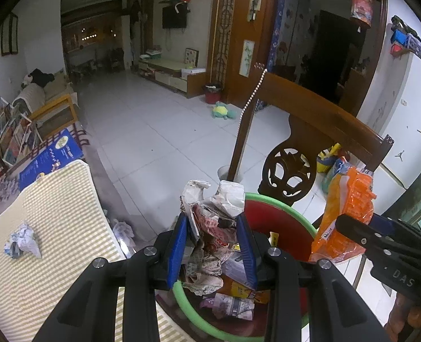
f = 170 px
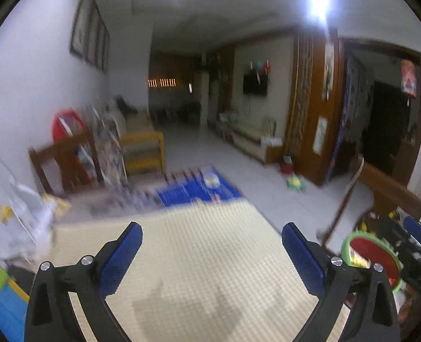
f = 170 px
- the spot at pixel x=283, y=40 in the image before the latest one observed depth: 1.669 m
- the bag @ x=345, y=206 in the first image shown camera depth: 0.120 m
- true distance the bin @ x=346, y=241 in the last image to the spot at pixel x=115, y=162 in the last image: 1.610 m
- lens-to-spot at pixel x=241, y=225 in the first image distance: 0.102 m
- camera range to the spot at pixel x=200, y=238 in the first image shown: 0.109 m
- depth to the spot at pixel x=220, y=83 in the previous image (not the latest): 2.185 m
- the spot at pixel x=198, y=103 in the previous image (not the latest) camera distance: 2.236 m
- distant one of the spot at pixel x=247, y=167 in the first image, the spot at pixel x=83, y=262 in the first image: the spot at pixel x=247, y=167 in the first image
